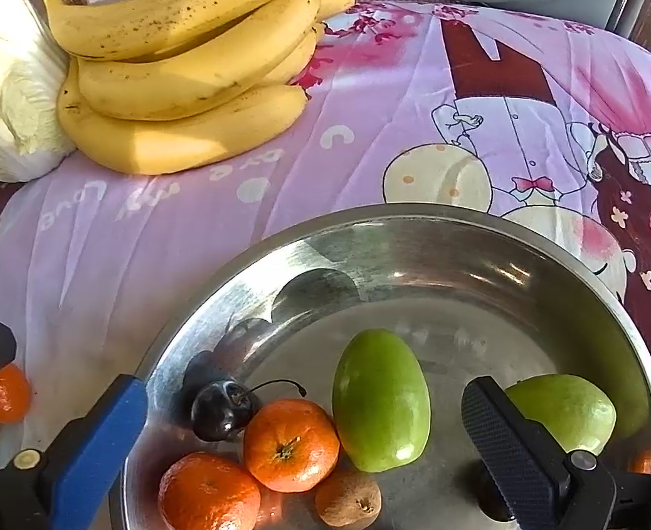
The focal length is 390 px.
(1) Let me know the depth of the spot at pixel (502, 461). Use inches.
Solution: 3.2 in.
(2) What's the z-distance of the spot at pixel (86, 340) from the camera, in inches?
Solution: 7.0 in.
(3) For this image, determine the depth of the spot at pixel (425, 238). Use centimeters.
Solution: 16.1 cm.
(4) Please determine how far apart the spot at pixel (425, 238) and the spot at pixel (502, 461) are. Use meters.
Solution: 0.101 m.
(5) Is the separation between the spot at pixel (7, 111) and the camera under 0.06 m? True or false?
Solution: False.
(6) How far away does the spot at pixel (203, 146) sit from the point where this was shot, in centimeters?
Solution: 21.4 cm.
